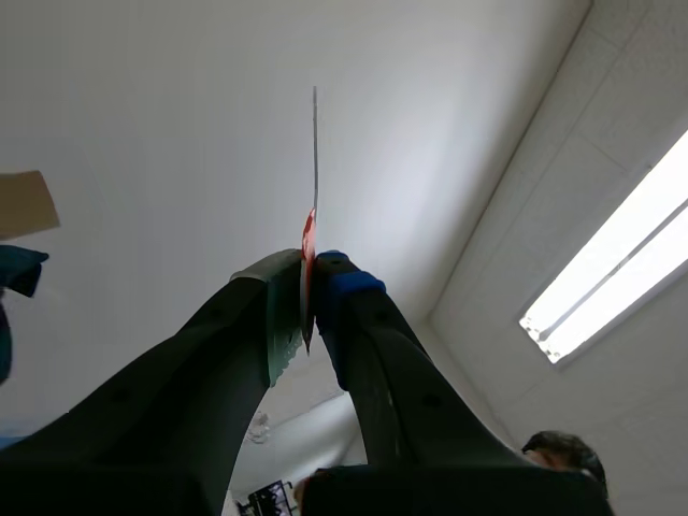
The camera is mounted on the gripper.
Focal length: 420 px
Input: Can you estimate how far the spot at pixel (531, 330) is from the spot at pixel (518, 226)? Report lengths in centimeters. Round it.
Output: 51 cm
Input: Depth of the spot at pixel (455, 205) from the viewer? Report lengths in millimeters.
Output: 1798 mm
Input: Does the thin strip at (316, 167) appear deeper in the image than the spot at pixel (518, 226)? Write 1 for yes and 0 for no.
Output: 0
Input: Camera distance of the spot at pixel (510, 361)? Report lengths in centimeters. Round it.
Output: 215 cm
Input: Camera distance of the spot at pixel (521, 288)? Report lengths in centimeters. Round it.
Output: 189 cm
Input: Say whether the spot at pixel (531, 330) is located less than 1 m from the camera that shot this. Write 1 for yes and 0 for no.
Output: 0
